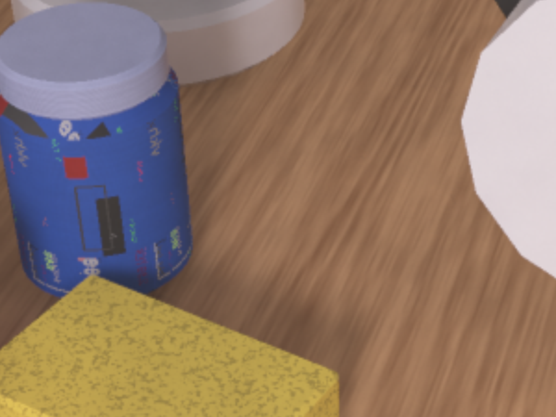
Please tell me the depth of the sponge at <156, 408> as seen from the camera. Give it in inches.

19.3

Please tell me the depth of the point at <195, 169> as seen from the camera. Give it in inches.

25.6

Please tell me the depth of the point at <451, 327> as seen from the camera. Give it in inches.

22.0

Please tell me the depth of the point at <32, 65> as seen from the camera. Give it in inches.

20.9

Please tell me the depth of the point at <371, 126> as seen from the camera. Give it in inches.

26.5

Please tell me the depth of the point at <282, 408> as seen from the camera. Give it in inches.

19.2

